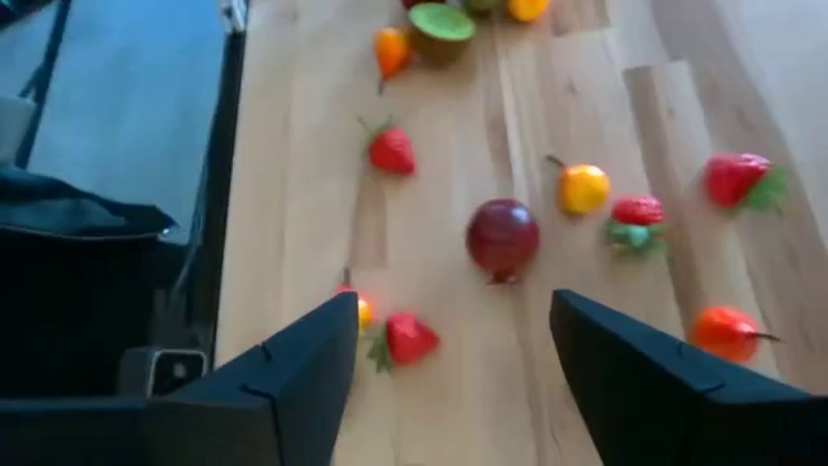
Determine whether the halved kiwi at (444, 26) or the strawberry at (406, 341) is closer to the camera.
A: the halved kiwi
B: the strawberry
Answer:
B
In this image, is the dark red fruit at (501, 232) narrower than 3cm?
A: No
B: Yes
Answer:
A
